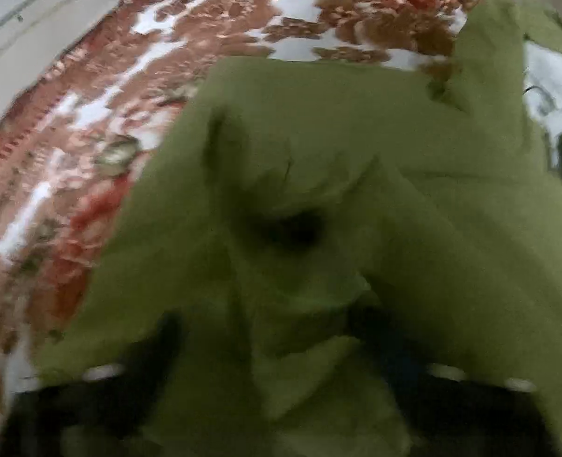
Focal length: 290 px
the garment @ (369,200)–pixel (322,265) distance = 4.1 centimeters
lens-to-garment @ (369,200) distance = 13.9 centimeters
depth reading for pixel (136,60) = 35.2 centimeters
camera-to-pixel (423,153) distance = 16.4 centimeters
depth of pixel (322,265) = 13.3 centimeters
